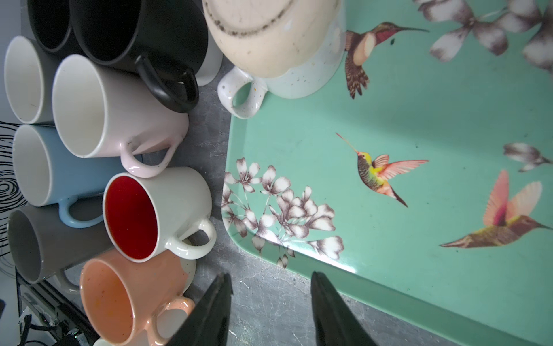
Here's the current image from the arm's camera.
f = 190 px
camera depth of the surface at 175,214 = 19.1 centimeters.
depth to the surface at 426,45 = 15.1 centimeters.
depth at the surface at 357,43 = 16.8 centimeters.
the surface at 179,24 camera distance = 15.7 centimeters.
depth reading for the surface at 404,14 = 15.4 centimeters.
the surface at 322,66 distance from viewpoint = 14.6 centimeters.
